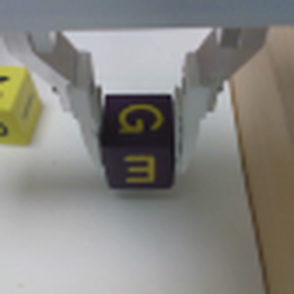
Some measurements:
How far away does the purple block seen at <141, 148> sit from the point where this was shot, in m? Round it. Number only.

0.18

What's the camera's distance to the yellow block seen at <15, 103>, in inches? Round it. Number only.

8

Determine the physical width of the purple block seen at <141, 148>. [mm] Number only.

35

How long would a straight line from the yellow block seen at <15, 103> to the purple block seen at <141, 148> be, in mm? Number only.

80

